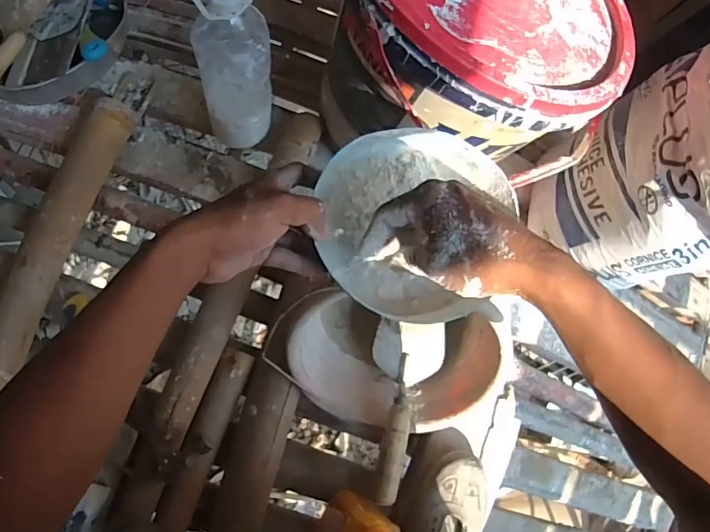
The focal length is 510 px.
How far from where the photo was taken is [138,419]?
0.548 meters

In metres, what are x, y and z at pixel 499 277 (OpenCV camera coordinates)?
(0.091, 0.006, 0.308)

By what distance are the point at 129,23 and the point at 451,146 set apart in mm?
600

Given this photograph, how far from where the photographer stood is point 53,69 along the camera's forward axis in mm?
588

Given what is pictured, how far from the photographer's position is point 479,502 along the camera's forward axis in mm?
564

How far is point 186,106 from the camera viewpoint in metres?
0.702

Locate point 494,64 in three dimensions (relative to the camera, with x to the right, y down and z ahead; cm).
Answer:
(12.5, -17.8, 40.8)

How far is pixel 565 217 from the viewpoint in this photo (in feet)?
2.157

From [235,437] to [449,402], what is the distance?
276 mm

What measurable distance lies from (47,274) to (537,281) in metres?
0.565

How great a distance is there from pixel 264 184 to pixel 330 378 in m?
0.331

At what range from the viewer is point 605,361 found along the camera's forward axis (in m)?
0.288

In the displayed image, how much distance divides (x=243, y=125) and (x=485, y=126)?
1.049 feet

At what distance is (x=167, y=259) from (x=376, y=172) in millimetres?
206

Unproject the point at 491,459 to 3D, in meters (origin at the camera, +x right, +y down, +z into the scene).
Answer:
(0.185, 0.246, 0.611)

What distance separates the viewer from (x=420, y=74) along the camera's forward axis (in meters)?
0.415

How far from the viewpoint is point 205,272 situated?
1.132 feet

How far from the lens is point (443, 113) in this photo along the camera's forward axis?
1.538 ft
